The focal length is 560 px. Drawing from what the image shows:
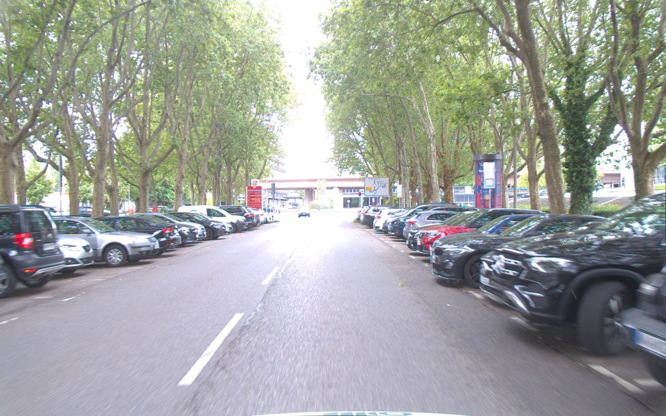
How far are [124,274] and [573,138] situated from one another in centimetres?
2727

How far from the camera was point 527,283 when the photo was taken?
21.5ft

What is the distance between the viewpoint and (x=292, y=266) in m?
14.4

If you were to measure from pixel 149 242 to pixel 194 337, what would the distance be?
10.4 meters

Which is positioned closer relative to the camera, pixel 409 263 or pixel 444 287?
pixel 444 287

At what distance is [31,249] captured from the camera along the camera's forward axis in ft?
34.2

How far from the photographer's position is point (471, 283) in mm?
10965

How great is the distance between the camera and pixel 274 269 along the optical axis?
44.5 ft

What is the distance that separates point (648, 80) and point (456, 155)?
37678 mm

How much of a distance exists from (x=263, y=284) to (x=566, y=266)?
645 centimetres

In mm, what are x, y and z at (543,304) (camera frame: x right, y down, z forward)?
(2219, 1031, 6072)

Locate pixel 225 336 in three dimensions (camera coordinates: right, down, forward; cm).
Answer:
(-136, 151, 671)

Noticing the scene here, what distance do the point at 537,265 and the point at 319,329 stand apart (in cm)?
268

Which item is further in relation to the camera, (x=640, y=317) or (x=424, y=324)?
(x=424, y=324)

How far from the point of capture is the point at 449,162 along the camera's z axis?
64094 mm

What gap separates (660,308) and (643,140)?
2456cm

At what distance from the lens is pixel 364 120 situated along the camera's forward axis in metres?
63.8

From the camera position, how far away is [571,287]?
5.98 m

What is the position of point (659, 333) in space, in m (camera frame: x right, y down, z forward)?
(2.28, 0.88, 3.99)

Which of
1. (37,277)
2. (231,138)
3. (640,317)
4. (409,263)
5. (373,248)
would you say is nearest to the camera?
(640,317)

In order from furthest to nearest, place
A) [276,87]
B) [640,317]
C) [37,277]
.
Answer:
[276,87] > [37,277] > [640,317]

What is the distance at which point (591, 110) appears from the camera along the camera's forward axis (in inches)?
1502

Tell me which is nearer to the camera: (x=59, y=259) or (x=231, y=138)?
(x=59, y=259)
